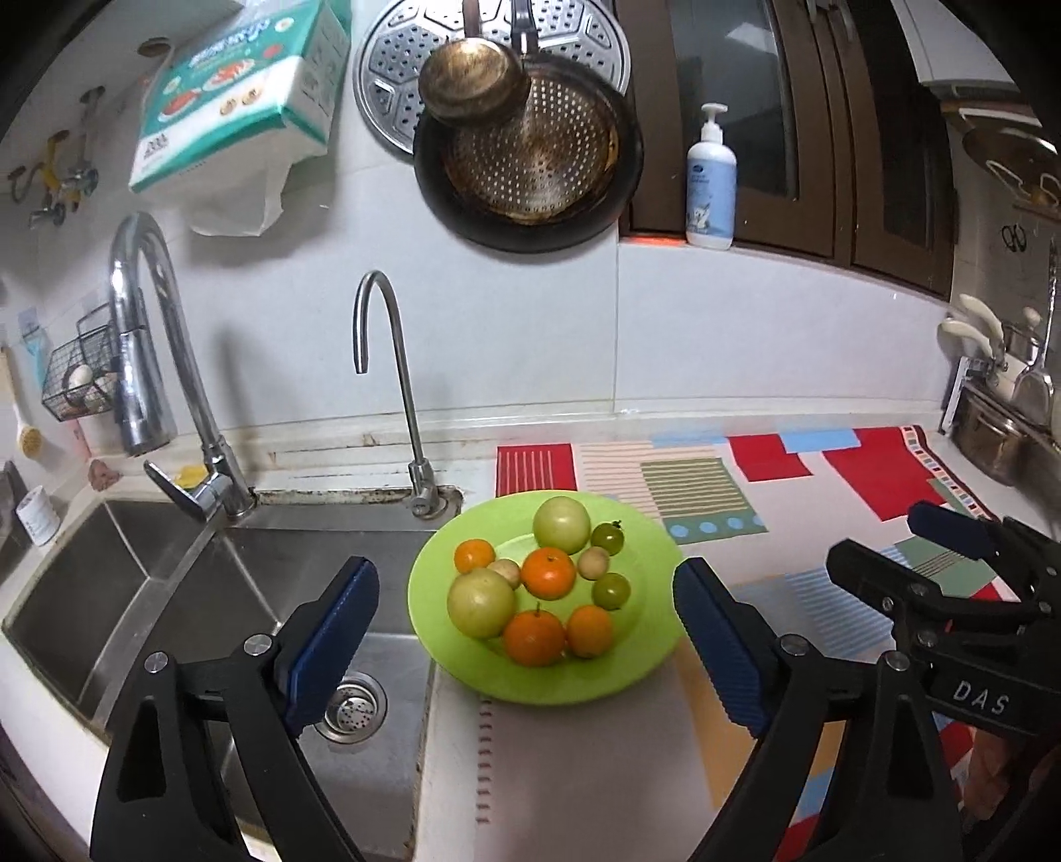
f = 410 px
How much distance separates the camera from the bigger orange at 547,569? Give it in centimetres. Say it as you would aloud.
Twenty-nine centimetres.
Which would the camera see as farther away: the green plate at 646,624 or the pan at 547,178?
The pan.
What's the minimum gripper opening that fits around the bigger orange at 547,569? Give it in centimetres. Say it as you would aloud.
Four centimetres.
